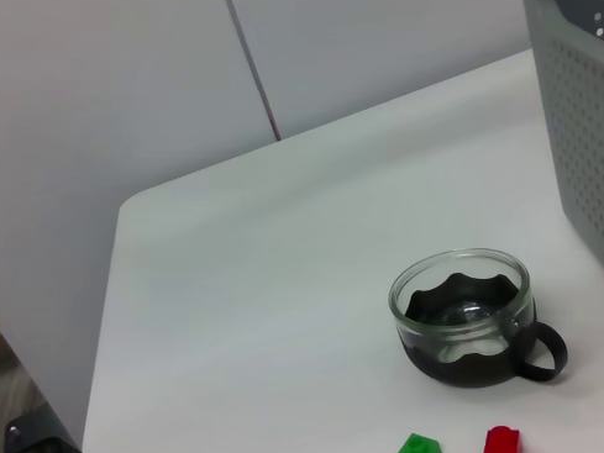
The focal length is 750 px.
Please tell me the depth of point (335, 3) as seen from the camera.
approx. 75.8 centimeters
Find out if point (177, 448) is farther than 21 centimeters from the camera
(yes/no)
yes
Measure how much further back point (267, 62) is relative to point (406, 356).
approx. 32.6 centimeters
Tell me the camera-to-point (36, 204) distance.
approx. 81.5 centimeters
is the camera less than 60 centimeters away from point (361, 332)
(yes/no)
yes
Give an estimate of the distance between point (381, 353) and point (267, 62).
approx. 41.1 centimeters
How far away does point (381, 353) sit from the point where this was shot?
approx. 46.1 centimeters
